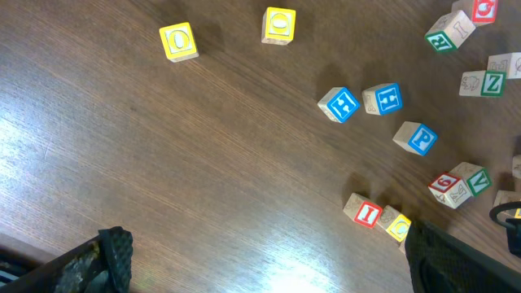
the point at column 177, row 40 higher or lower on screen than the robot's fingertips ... higher
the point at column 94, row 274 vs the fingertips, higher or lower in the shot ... lower
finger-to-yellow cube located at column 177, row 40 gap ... 23.3 centimetres
